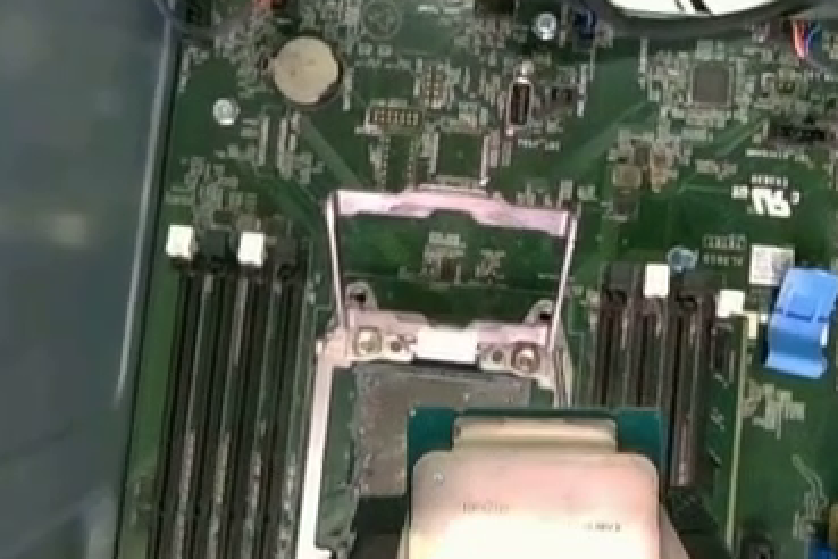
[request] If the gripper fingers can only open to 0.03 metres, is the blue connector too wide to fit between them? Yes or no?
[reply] no
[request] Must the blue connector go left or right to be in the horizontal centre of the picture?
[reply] left
